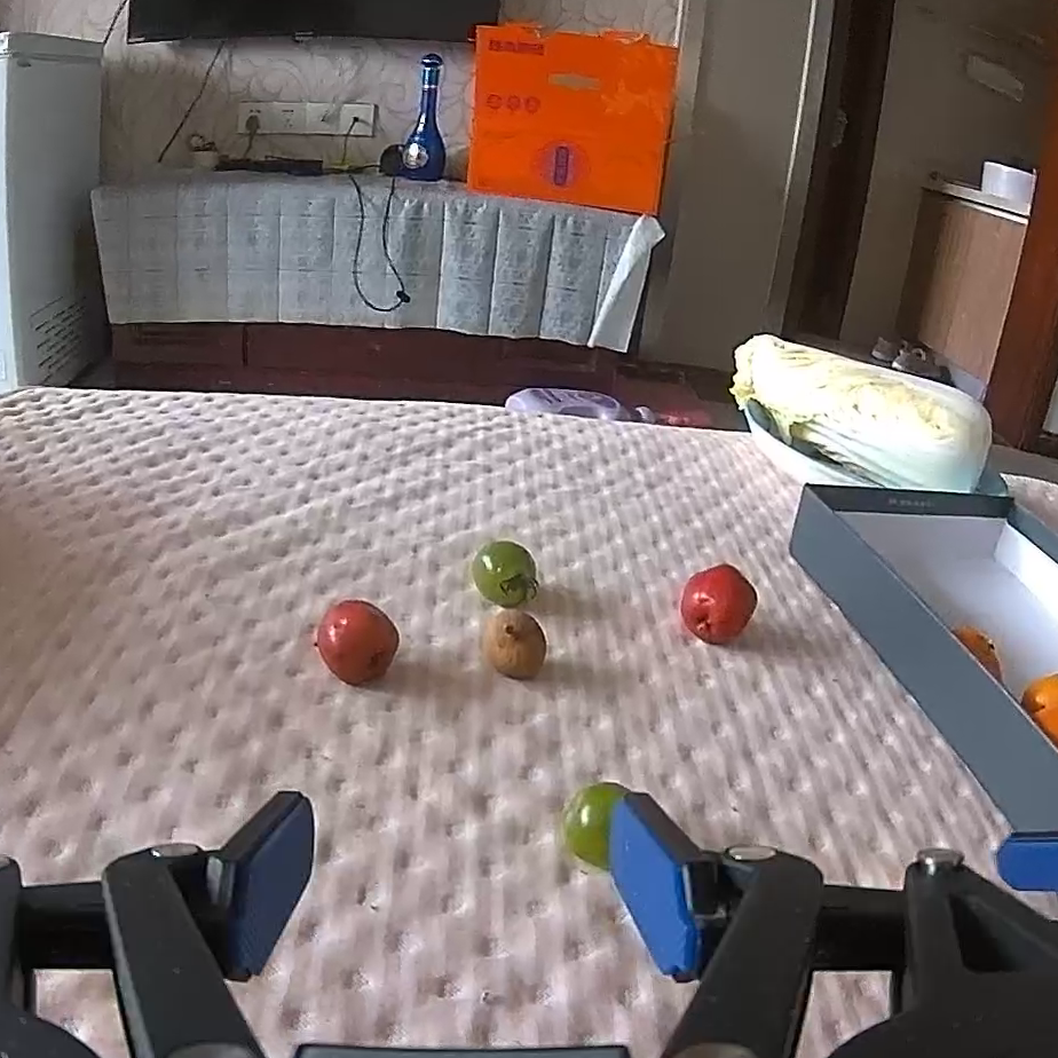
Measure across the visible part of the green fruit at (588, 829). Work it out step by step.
True size ≈ 2.6 cm
Opposite edges: (580, 861), (601, 783)
Size in pixels = √((601 − 580)² + (861 − 783)²) = 81 px
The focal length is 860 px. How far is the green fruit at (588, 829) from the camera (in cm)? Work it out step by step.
Depth = focal length × true size / size in pixels = 860 × 2.6 / 81 = 27.6 cm
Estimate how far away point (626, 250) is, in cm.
167.5
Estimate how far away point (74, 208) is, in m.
1.72
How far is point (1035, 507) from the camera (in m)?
0.59
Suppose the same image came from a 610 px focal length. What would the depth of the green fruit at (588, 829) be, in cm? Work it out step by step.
Depth = focal length × true size / size in pixels = 610 × 2.6 / 81 = 19.6 cm
